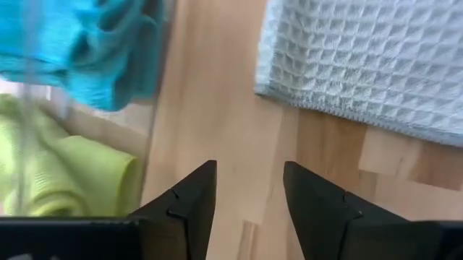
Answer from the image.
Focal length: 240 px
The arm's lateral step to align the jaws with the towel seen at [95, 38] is 8.3 cm left.
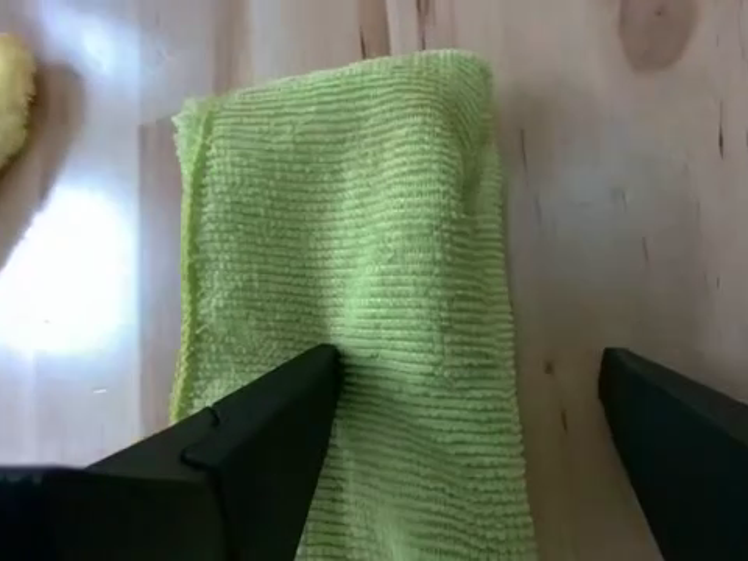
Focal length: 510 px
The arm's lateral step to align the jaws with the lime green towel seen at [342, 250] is 3.0 cm left.
